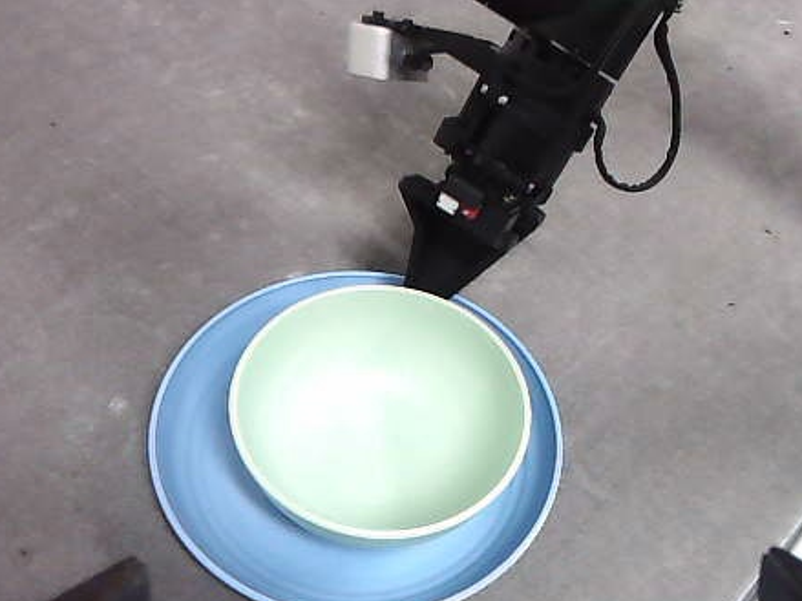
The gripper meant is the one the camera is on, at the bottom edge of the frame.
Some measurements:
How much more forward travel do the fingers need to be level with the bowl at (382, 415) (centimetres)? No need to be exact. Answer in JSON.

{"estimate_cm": 30}

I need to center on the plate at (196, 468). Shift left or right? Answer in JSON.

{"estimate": "left"}

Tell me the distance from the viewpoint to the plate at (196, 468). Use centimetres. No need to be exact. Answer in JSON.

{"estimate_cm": 40}

